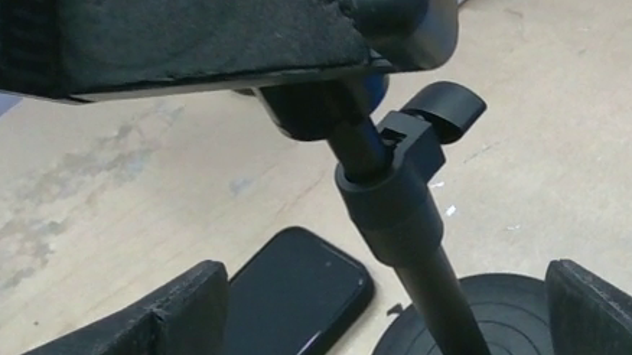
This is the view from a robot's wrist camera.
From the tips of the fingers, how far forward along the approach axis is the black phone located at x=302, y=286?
About 9.0 centimeters, forward only.
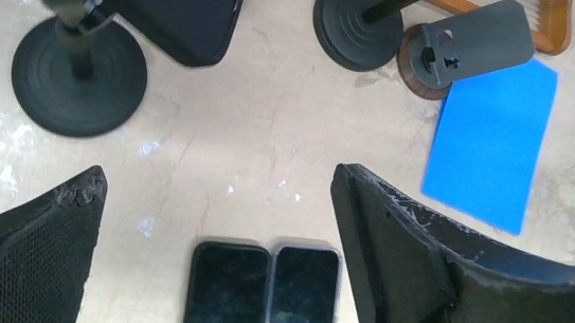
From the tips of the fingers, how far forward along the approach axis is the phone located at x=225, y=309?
About 5.2 centimeters, forward only.
